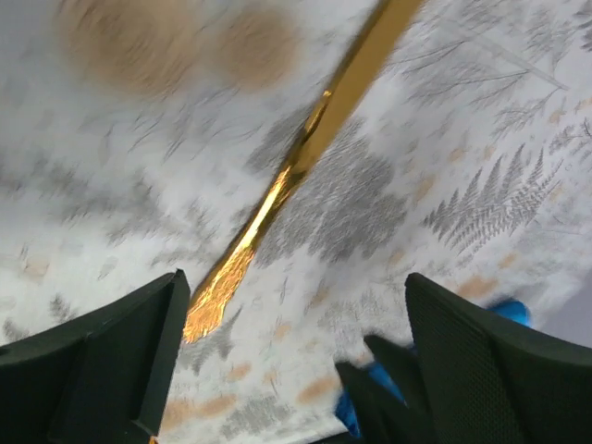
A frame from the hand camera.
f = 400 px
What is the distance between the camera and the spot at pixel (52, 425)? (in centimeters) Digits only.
6.9
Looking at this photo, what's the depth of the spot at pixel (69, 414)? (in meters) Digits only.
0.074
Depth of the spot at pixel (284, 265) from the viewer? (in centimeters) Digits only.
22.3
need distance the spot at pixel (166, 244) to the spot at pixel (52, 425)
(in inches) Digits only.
4.3
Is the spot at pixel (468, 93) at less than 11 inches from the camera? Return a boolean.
true
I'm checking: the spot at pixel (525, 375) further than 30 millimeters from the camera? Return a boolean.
true
